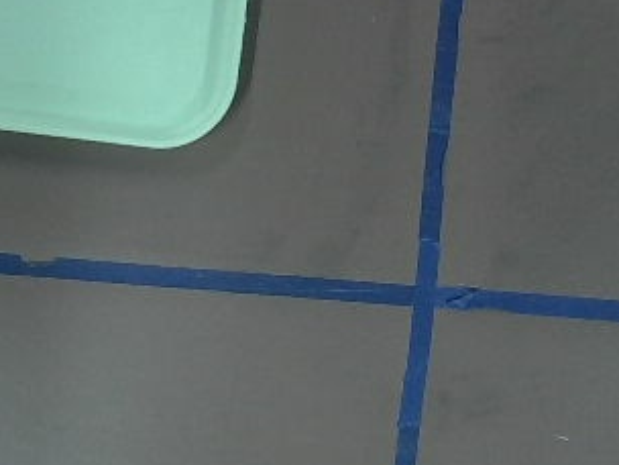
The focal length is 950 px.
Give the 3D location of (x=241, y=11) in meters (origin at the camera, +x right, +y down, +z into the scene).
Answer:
(-0.031, -0.098, 0.429)

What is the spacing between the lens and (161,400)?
1.419 feet

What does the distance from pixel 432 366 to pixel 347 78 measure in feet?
0.452

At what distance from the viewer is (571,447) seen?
1.495ft

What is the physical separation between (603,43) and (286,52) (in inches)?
5.63

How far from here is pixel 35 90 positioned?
1.385ft

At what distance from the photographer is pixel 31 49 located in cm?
42.2

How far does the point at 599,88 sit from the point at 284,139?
0.144 m

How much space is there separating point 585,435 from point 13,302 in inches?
10.78

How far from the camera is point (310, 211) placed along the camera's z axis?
44.0 cm

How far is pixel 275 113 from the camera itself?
1.436 ft

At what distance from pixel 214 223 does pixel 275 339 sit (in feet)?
0.200

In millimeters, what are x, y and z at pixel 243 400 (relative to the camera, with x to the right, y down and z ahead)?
(-31, 78, 437)

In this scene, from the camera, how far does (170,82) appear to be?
429mm

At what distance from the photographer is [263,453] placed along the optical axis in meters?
0.438

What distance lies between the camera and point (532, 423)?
1.488 ft

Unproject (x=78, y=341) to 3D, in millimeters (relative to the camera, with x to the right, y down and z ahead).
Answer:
(-107, 50, 428)

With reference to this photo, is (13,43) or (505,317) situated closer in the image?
(13,43)

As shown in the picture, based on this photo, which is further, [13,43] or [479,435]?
[479,435]

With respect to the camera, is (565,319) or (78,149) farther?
(565,319)

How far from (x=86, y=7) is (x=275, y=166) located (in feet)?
0.366
